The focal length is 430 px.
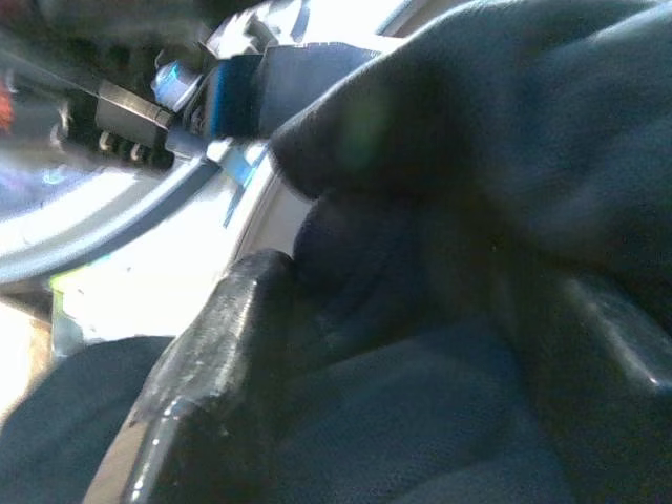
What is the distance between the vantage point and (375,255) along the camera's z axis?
9.7 centimetres

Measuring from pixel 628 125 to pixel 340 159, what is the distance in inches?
2.01

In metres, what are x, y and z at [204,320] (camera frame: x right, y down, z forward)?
(-0.021, 0.012, 0.067)

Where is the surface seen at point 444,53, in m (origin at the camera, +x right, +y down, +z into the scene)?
(0.017, -0.030, 0.066)

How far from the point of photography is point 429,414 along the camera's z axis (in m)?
0.08

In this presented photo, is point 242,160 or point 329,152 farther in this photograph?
point 242,160

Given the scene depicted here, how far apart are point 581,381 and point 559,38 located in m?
0.05

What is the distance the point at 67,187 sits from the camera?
27.1 centimetres

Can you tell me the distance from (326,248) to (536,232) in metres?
0.05

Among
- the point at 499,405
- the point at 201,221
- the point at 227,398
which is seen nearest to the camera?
the point at 227,398

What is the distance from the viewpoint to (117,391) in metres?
0.08

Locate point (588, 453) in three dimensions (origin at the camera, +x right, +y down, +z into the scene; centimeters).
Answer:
(3.9, 3.2, 6.5)

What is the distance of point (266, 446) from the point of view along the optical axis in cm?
6.6

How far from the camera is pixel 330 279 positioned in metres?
0.10

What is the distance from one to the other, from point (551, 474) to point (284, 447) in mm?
45

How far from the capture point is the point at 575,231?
0.07 meters

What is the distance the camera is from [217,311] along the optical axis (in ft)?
0.23

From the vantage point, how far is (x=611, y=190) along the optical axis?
2.45 inches

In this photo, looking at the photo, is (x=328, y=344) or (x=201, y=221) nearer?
(x=328, y=344)

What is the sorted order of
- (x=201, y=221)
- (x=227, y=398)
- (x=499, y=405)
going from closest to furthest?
(x=227, y=398), (x=499, y=405), (x=201, y=221)

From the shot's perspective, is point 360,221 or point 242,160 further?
point 242,160

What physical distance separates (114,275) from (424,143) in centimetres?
22.8

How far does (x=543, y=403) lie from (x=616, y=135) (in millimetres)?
48
